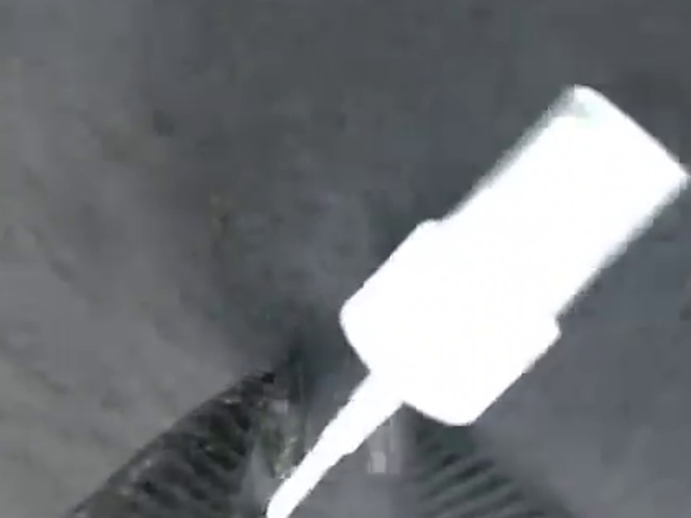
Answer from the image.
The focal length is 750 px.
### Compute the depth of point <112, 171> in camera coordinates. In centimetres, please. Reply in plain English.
The depth is 9.6 centimeters.

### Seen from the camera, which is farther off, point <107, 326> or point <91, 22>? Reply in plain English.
That would be point <107, 326>.

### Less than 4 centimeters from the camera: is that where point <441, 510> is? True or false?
False.

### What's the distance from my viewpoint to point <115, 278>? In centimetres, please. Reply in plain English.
Its depth is about 10.5 centimeters.

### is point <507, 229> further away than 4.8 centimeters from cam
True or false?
True.

